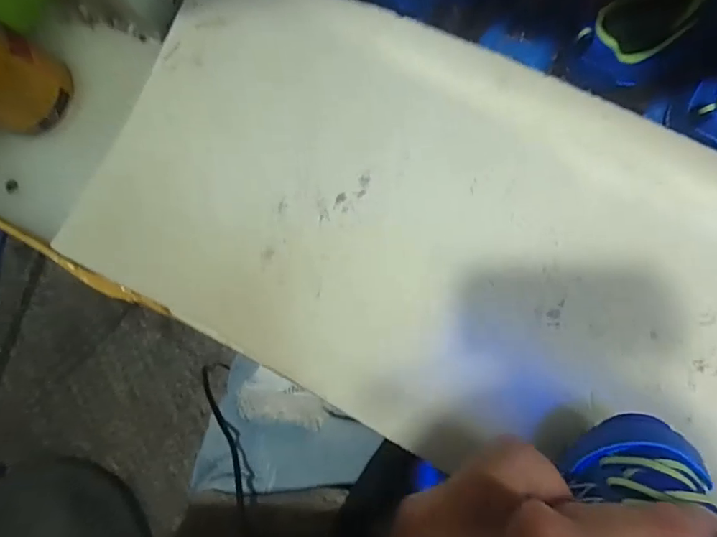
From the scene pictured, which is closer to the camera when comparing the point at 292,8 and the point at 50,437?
the point at 292,8

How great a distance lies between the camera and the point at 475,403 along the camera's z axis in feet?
0.976

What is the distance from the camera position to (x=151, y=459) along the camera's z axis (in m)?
1.107

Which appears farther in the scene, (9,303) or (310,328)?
(9,303)

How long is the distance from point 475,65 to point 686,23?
140 mm

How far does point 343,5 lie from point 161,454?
3.509 ft

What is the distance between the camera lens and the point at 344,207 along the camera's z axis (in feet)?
1.018

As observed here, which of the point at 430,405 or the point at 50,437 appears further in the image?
the point at 50,437

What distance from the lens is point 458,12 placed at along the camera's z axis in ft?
1.147

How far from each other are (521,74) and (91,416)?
1156 mm

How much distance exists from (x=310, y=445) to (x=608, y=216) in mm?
283

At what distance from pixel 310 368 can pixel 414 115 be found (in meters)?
0.173

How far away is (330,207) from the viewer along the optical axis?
0.310m

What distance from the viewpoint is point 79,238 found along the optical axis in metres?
0.316

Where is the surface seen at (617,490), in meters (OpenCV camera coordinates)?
(0.109, 0.093, 0.214)

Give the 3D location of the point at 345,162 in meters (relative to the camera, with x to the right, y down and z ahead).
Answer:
(-0.009, -0.069, 0.308)

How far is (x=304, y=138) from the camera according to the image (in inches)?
12.15

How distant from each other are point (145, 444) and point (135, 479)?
82 millimetres

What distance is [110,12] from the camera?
348mm

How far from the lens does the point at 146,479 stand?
1108 mm

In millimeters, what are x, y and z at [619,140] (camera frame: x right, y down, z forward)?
(161, -80, 293)
